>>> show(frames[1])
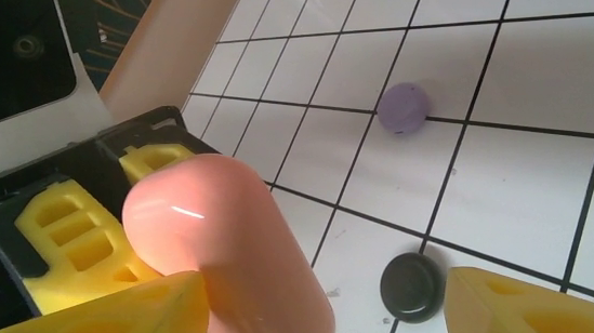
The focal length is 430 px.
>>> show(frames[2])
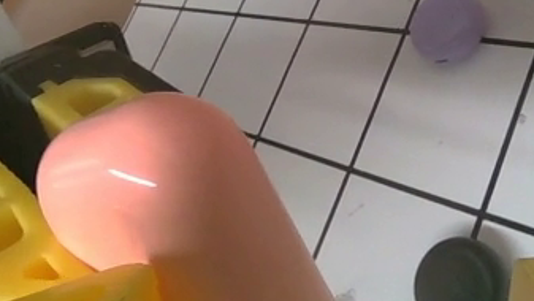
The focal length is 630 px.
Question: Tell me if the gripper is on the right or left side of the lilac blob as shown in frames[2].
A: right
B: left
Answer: B

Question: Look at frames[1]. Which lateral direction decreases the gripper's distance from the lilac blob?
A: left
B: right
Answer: B

